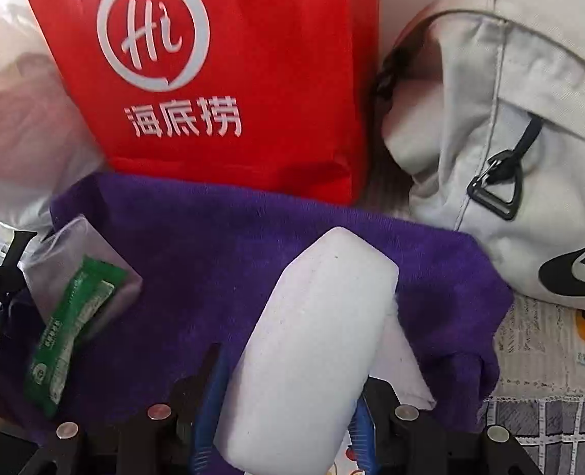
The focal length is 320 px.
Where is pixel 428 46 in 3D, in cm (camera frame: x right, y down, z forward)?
(8.2, -11.7, 15.2)

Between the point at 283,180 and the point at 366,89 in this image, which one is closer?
the point at 366,89

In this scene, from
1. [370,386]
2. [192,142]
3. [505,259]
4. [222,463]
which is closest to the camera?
[370,386]

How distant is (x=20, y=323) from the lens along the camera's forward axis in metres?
0.175

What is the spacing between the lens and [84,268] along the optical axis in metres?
0.209

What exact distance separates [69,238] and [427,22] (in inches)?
12.21

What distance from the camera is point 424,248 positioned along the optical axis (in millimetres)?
178

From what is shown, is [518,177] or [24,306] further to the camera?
[24,306]

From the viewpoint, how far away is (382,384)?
8.9 centimetres

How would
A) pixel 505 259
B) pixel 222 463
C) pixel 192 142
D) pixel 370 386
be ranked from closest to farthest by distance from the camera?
pixel 370 386 < pixel 222 463 < pixel 505 259 < pixel 192 142

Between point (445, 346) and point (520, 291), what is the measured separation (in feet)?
0.295

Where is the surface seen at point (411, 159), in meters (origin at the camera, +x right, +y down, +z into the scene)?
(0.076, -0.051, 0.187)

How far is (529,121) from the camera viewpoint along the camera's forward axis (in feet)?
0.408

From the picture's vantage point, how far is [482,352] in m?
0.127

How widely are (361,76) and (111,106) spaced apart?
0.178 m

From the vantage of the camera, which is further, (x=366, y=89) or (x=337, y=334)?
(x=366, y=89)

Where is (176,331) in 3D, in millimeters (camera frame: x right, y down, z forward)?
(-74, 59, 185)

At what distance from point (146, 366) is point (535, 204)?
0.252 meters

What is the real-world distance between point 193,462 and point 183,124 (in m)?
0.194

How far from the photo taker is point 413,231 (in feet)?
0.599

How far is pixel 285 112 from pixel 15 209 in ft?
0.956

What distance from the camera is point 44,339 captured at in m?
0.175

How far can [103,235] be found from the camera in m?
0.246
